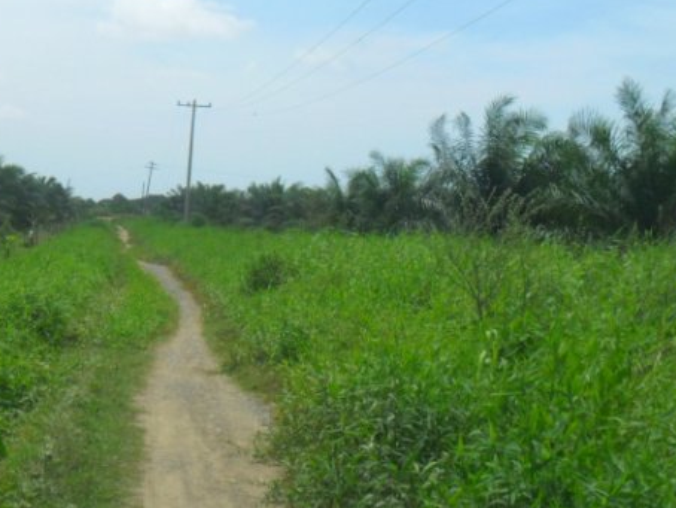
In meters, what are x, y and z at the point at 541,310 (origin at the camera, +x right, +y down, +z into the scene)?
(1.56, 0.44, 8.38)

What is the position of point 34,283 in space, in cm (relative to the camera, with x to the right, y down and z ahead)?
(-438, 43, 1470)

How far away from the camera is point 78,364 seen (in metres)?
10.9

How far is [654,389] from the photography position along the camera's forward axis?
20.2ft

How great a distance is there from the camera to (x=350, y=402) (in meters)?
6.80

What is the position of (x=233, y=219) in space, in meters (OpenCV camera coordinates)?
(-5.81, -1.88, 57.29)

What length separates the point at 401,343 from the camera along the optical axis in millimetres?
7835

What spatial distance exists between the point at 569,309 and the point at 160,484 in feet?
11.8

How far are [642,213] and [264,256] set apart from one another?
651 cm

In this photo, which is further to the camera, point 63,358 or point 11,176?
point 11,176

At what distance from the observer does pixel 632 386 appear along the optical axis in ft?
20.2

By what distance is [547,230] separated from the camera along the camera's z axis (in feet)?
62.6

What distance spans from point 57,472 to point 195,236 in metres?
32.6

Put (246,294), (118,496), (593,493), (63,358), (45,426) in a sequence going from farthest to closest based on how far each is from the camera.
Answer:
1. (246,294)
2. (63,358)
3. (45,426)
4. (118,496)
5. (593,493)

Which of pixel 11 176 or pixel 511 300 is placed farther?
pixel 11 176

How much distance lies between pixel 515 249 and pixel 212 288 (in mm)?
12792

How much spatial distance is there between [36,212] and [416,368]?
4361cm

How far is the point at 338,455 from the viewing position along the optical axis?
6194 mm

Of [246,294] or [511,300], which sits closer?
[511,300]

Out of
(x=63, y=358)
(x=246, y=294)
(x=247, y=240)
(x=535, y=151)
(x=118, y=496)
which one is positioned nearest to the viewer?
(x=118, y=496)

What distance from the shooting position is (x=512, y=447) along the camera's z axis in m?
4.98

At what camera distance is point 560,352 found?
663 centimetres

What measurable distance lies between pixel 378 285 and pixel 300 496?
21.3 ft
